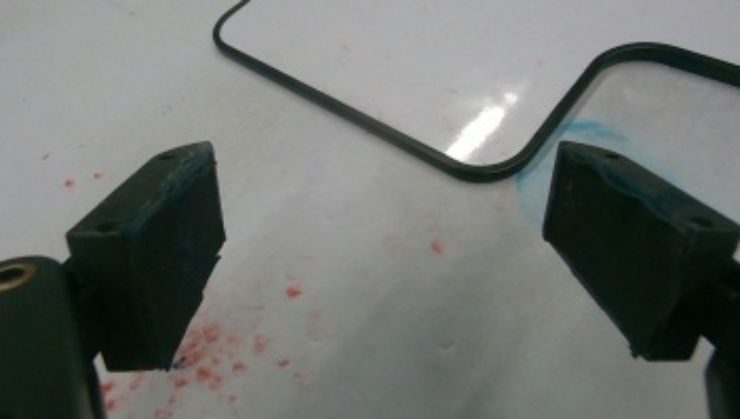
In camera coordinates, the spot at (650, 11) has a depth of 0.174 meters.
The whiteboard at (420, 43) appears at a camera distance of 0.185 meters.
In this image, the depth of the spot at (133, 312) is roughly 0.074 meters.
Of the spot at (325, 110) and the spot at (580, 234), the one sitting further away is the spot at (325, 110).
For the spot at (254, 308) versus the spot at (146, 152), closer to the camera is the spot at (254, 308).
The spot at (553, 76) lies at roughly 0.165 meters from the camera.
